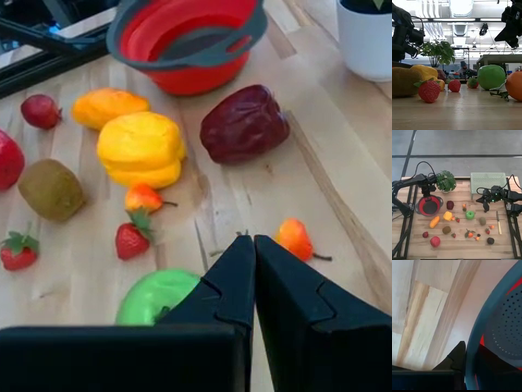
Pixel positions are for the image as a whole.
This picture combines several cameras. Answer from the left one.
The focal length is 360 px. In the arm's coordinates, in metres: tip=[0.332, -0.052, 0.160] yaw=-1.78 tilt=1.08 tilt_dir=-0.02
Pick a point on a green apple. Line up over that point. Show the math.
Green apple: at (158, 298)
Where the gripper would land: (324, 377)
Offset right in the picture ≈ -0.092 m
Offset up in the picture ≈ 0.039 m
Picture right, in the arm's axes = (cos(yaw), sin(yaw)) = (cos(-1.78), sin(-1.78)) = (-0.208, -0.978)
Picture up, in the arm's axes = (-sin(yaw), cos(yaw)) = (0.978, -0.208)
Move = offset right × picture right + offset up × picture up = -0.092 × (-0.208, -0.978) + 0.039 × (0.978, -0.208) = (0.057, 0.082) m
Goal = tip + move = (0.332, -0.052) + (0.057, 0.082) = (0.389, 0.030) m
Distance to move = √(0.057² + 0.082²) = 0.100 m
Lined up already (within 0.02 m)? 0.100 ≥ 0.02, so no
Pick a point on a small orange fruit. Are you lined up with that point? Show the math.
Small orange fruit: at (293, 238)
Where the gripper would land: (324, 377)
Offset right in the picture ≈ -0.005 m
Offset up in the picture ≈ 0.092 m
Picture right, in the arm's axes = (cos(yaw), sin(yaw)) = (cos(-1.78), sin(-1.78)) = (-0.208, -0.978)
Picture up, in the arm's axes = (-sin(yaw), cos(yaw)) = (0.978, -0.208)
Move = offset right × picture right + offset up × picture up = -0.005 × (-0.208, -0.978) + 0.092 × (0.978, -0.208) = (0.091, -0.014) m
Goal = tip + move = (0.332, -0.052) + (0.091, -0.014) = (0.423, -0.066) m
Distance to move = √(0.091² + (-0.014)²) = 0.092 m
Lined up (within 0.02 m)? 0.092 ≥ 0.02, so no
